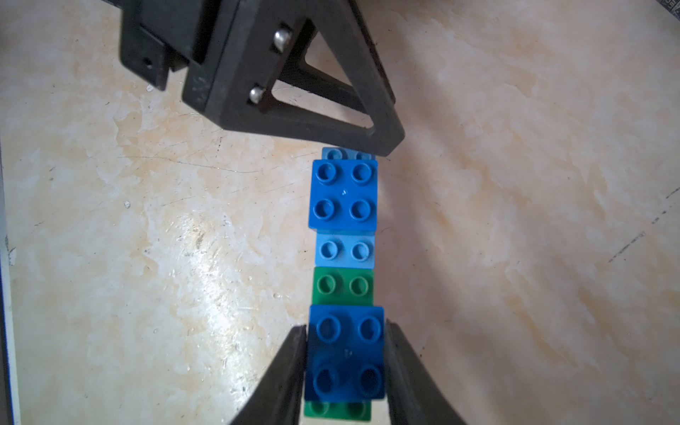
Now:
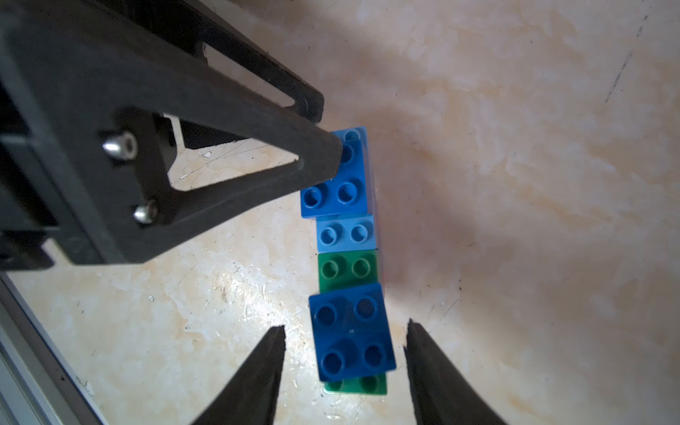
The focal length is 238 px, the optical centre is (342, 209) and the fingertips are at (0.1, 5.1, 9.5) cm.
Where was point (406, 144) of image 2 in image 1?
[430, 201]
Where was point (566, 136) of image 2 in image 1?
[565, 271]
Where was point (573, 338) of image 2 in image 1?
out of view
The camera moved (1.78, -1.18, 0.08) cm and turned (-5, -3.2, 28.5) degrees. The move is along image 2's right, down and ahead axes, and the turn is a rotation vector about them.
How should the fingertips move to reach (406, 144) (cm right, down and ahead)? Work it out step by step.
Same point in image 1: (430, 201)
Lens distortion: small
With the camera's turn undone = (430, 201) rotated by (5, 3.2, -28.5) degrees = (426, 135)
Disparity in x = 426 − 406 = 20 px
Pixels from centre = 426 − 342 = 84 px
Depth = (focal length × move right − pixels from centre × move ahead) / disparity = (238 × 1.78 − 84 × 0.08) / 20 = (423.64 − 6.72) / 20 = 416.92 / 20 = 20.8 cm
Right of the camera ≈ 5.6 cm
Down from the camera ≈ -5.3 cm
From the fingertips = (right, down, depth) − fingertips = (5.6, -5.3, 20.8) − (0.1, 5.1, 9.5) = (5.5, -10.4, 11.3) cm
Between the fingers? no
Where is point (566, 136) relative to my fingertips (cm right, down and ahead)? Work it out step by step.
Same point in image 1: (565, 271)
Lens distortion: small
With the camera's turn undone = (565, 271) rotated by (5, 3.2, -28.5) degrees = (589, 130)
Disparity in x = 589 − 566 = 23 px
Pixels from centre = 589 − 342 = 247 px
Depth = (focal length × move right − pixels from centre × move ahead) / disparity = (238 × 1.78 − 247 × 0.08) / 23 = (423.64 − 19.76) / 23 = 403.88 / 23 = 17.6 cm
Right of the camera ≈ 16.6 cm
Down from the camera ≈ -5.0 cm
From the fingertips = (right, down, depth) − fingertips = (16.6, -5.0, 17.6) − (0.1, 5.1, 9.5) = (16.5, -10.1, 8.1) cm
Between the fingers? no
